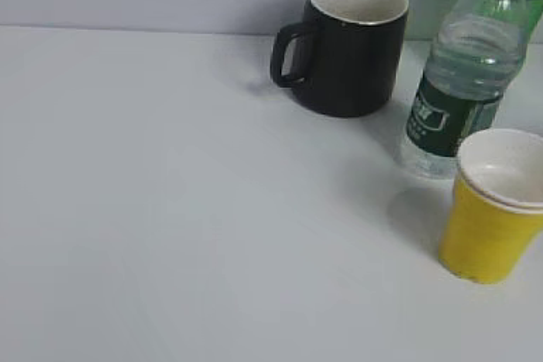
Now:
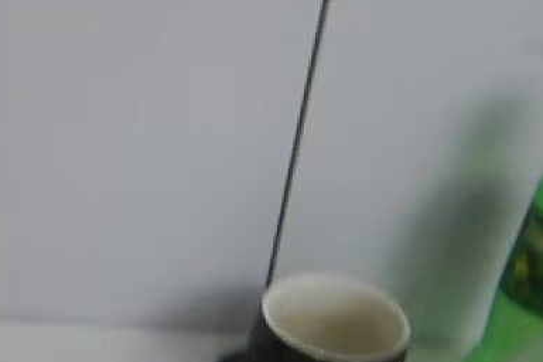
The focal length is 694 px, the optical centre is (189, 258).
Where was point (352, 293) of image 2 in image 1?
out of view
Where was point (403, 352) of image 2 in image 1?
[401, 20]
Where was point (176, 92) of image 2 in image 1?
out of view
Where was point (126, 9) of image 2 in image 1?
out of view
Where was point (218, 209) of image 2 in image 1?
out of view
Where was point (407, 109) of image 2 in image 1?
out of view
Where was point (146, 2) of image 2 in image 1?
out of view
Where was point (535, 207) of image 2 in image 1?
out of view
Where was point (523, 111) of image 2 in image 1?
out of view
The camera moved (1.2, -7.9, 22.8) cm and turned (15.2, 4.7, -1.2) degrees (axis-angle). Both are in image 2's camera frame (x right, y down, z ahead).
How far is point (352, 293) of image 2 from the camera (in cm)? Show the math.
In image 1: out of view, so can't triangulate
Depth by eye: about 40.0 cm
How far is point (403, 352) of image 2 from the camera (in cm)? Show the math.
In image 1: (401, 20)
Lens distortion: small
With the camera's turn undone = (401, 20) rotated by (-15.2, -4.7, 1.2) degrees = (334, 219)
Disparity in y = 219 - 352 = -133 px
Pixels from centre = 219 - 258 = -39 px
Depth = (focal length * move down - pixels from centre * move ahead) / disparity = (694 * (-7.9) - (-39) * 22.8) / (-133) = (-5482.6 - (-889.2)) / (-133) = -4593.4 / (-133) = 34.5 cm
